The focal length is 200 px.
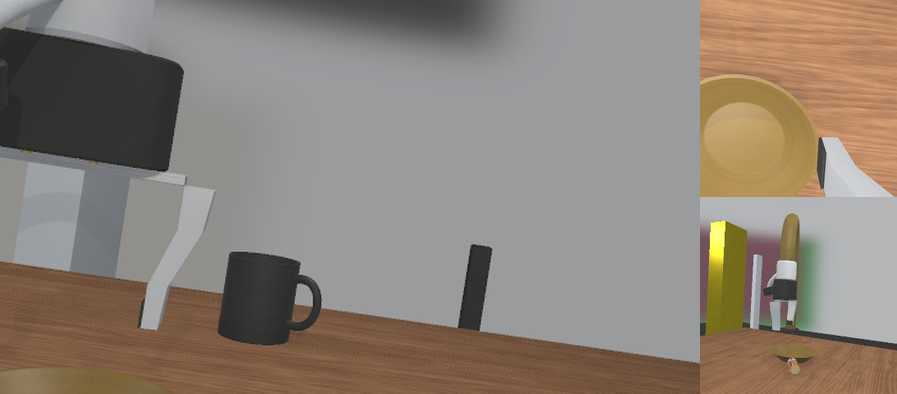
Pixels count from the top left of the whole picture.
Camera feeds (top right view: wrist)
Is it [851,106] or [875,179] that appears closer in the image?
[851,106]

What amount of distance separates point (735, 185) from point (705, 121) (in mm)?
78

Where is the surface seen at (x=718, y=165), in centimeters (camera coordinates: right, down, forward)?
(-8.6, 7.2, 21.4)

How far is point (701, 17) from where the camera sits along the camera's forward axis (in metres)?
0.170

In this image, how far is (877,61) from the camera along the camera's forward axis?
0.632ft

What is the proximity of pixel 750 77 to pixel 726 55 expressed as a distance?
0.039 m

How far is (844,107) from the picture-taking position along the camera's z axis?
20.6 cm

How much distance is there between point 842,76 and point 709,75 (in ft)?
0.409

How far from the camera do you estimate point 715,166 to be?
0.699 ft

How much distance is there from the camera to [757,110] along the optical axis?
0.197 meters

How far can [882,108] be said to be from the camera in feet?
0.684

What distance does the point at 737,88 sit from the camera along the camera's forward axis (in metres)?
0.177

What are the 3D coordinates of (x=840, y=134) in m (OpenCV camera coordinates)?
(0.043, 0.038, 0.216)

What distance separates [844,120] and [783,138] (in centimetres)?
6.4

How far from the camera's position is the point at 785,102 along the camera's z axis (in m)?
0.180
